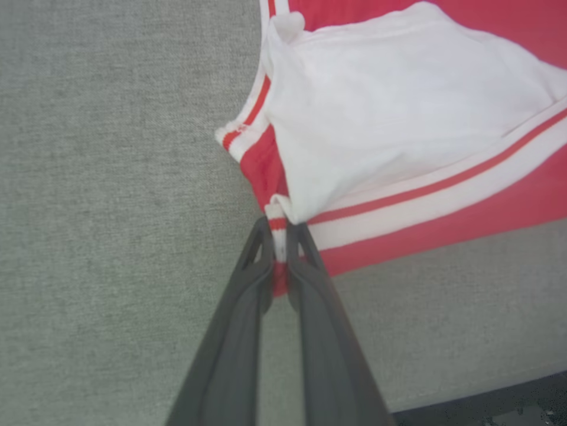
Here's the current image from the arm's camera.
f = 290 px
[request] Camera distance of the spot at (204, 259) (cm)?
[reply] That's 13.5 cm.
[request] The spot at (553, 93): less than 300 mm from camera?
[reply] yep
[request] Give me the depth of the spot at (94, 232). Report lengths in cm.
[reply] It's about 13.2 cm away.
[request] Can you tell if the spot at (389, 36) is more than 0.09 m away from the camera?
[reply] yep
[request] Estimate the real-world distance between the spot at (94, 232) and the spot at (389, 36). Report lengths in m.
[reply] Around 0.168 m.
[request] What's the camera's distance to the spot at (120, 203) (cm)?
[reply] Looks like 13.3 cm.
